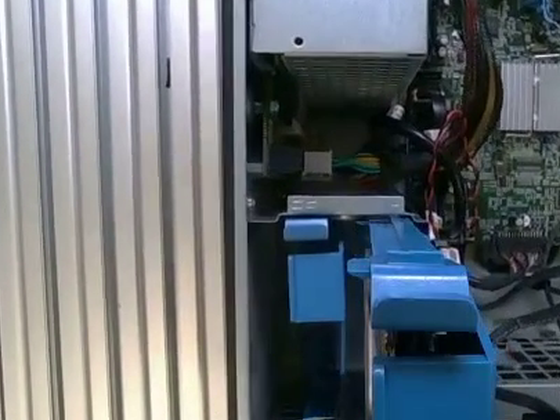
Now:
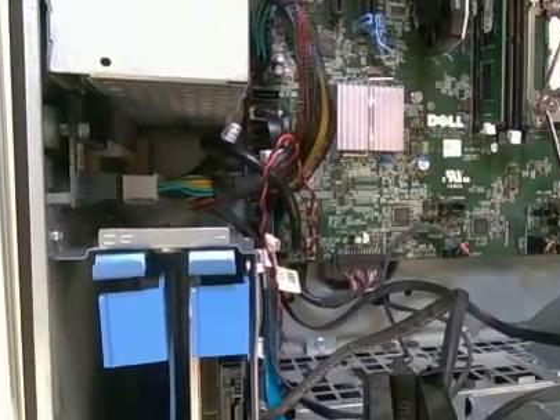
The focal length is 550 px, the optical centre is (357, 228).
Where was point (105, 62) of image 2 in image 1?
[298, 42]
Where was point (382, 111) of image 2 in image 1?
[547, 89]
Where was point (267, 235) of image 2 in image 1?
[432, 212]
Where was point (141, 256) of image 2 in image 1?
[325, 221]
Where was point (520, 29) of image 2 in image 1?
out of view
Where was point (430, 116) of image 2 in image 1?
out of view
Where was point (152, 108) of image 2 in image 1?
[329, 89]
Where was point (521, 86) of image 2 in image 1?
out of view
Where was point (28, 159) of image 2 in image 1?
[233, 131]
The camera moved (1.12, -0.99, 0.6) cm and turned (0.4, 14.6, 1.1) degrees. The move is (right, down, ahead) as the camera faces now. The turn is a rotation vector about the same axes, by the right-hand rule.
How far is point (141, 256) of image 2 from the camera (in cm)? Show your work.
In image 1: (325, 221)
Lens distortion: small
Without the rotation = (325, 221) rotated by (-0.4, -14.6, -1.1) degrees = (179, 227)
Disparity in x = 179 - 141 = 38 px
Pixels from centre = 179 - 357 = -178 px
Depth = (focal length · move right - pixels from centre · move ahead) / disparity = (550 · 1.12 - (-178) · 0.6) / 38 = (616 - (-106.8)) / 38 = 722.8 / 38 = 19.0 cm
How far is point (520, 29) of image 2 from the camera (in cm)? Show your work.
In image 1: out of view, so can't triangulate
Estimated depth ≈ 37.1 cm
